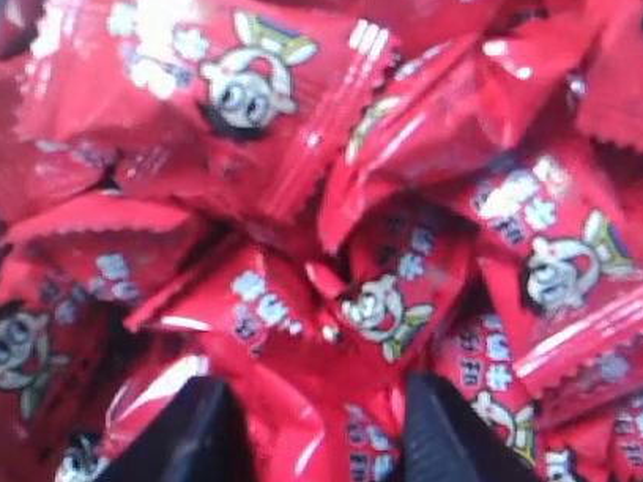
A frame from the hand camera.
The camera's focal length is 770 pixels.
Operator: Could you check if the surface at (x=538, y=303) is closer to the camera than 23 cm? True or false?
Robot: true
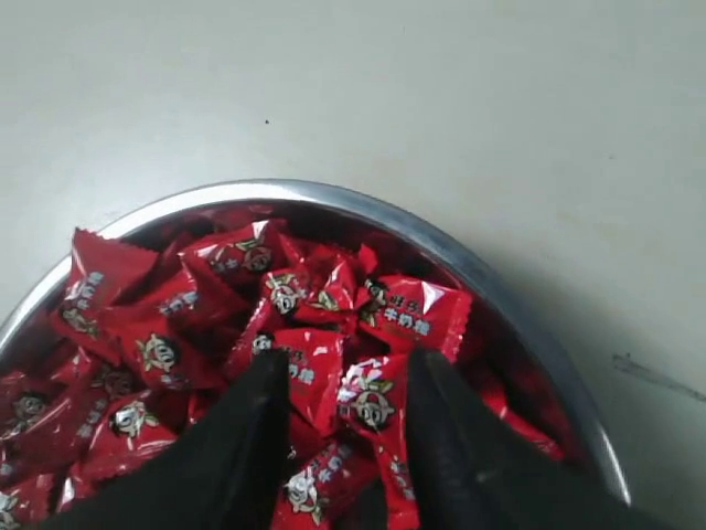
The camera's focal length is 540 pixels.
Operator: Could you check if the surface at (x=577, y=297) is closer to the camera than 10 cm? True or false?
Robot: false
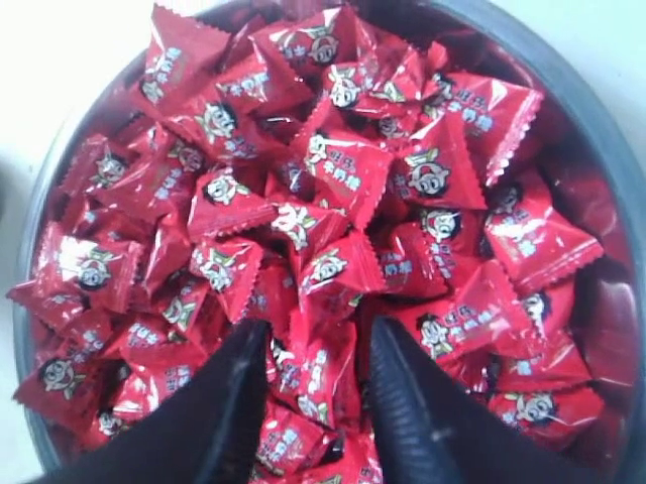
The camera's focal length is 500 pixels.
Operator: Could you check if the surface at (x=469, y=92) is closer to the camera than 7 cm? True or false?
Robot: false
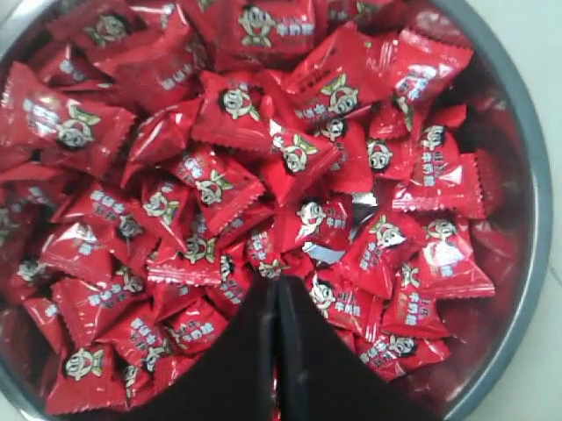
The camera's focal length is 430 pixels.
Operator: Could you check if the surface at (x=140, y=227) is closer to the camera than 10 cm? True or false?
Robot: false
